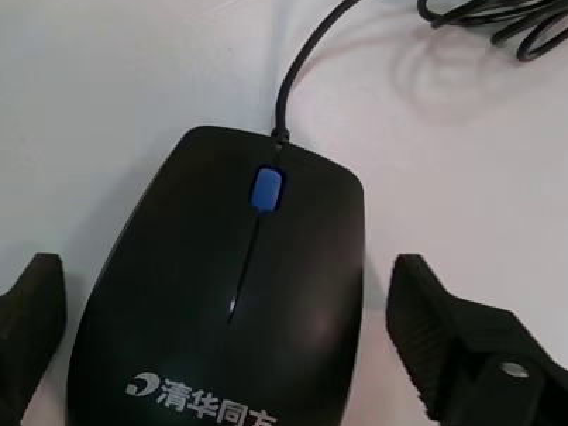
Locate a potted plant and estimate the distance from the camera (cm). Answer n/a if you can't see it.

n/a

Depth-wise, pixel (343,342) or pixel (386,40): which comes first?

Should be pixel (343,342).

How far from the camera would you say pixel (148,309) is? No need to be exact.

It's about 13 cm away.

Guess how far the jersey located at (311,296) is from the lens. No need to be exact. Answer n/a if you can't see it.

n/a

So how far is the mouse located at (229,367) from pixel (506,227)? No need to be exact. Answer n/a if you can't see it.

Looks like 11 cm.

